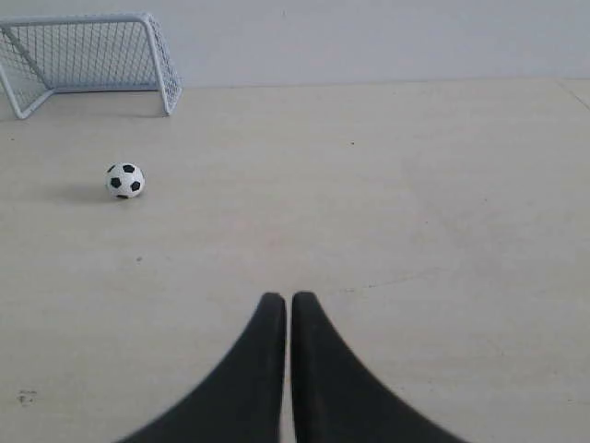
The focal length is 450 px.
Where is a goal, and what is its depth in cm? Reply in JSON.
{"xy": [52, 55], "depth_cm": 62.5}
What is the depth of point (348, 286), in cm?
35.0
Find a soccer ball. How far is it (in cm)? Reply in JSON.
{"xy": [125, 182], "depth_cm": 42.9}
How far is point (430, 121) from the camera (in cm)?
55.9
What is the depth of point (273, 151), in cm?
51.4
